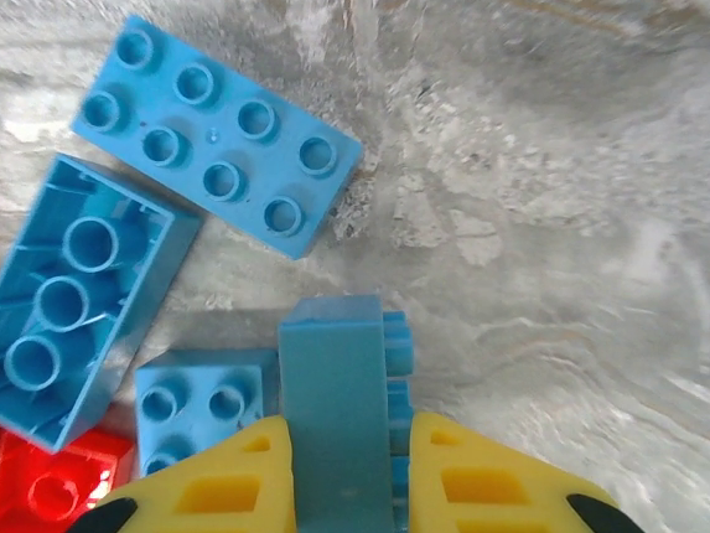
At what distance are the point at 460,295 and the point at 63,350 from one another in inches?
4.00

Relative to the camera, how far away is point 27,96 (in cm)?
13.2

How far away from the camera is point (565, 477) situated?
6.8cm

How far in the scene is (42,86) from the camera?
0.431 feet

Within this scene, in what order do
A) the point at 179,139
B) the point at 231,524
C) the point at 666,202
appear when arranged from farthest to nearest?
the point at 666,202
the point at 179,139
the point at 231,524

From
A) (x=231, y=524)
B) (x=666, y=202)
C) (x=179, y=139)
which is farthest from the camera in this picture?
(x=666, y=202)

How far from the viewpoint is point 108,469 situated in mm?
130

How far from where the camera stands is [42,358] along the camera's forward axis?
0.117m

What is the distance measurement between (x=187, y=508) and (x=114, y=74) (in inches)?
3.83

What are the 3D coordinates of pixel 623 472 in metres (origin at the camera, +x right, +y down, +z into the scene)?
(0.074, 0.057, 0.134)

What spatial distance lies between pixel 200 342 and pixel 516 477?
3.69 inches

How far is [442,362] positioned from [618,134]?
0.253 ft

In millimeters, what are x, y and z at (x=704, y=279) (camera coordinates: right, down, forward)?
(94, 3, 131)

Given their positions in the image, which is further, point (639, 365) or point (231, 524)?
point (639, 365)

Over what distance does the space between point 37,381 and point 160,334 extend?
0.031 m

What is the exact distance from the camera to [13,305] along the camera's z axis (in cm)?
11.6

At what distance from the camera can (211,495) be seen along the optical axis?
0.235ft

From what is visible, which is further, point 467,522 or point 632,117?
point 632,117

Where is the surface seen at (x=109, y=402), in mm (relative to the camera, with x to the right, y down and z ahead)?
(-67, 37, 130)

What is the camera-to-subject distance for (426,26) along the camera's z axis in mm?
128

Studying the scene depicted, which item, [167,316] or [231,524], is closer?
[231,524]

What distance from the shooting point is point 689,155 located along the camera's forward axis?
0.423ft

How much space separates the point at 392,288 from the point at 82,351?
0.082 m
